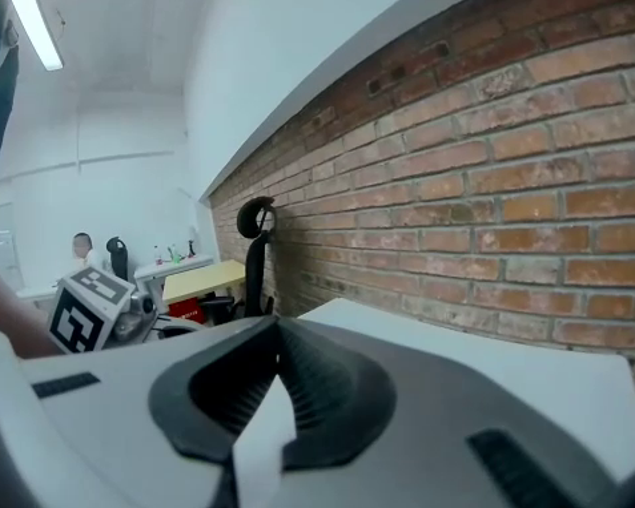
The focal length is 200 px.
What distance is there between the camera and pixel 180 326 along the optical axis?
0.21 meters

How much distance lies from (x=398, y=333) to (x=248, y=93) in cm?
95.7

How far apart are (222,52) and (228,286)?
54.23 inches

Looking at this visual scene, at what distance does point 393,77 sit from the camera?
14.27 inches

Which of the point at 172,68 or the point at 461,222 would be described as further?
the point at 172,68

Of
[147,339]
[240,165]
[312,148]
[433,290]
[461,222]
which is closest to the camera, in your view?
[147,339]

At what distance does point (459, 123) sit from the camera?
31.3cm

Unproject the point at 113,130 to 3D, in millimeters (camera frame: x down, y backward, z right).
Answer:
(-1400, -1380, -2402)

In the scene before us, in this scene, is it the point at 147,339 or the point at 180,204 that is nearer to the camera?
the point at 147,339

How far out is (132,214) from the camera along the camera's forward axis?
65.84 inches

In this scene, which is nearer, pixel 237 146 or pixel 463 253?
pixel 463 253

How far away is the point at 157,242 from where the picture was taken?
1.88 m

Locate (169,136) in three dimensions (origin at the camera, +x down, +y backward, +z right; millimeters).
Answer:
(-1436, -1825, -1821)

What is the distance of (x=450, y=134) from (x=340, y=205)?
0.36 meters

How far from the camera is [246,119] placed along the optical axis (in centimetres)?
67.0

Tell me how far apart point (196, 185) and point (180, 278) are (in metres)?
1.12

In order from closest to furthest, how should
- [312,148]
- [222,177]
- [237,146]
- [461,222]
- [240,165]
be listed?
1. [461,222]
2. [312,148]
3. [237,146]
4. [240,165]
5. [222,177]

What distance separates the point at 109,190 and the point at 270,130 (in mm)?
2279

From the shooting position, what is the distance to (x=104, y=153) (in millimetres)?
1365

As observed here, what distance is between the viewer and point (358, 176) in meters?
0.54

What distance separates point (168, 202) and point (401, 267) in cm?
248.2

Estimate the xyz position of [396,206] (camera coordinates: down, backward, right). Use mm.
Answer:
(-112, -482, 196)

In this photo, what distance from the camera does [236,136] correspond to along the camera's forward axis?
0.78 metres
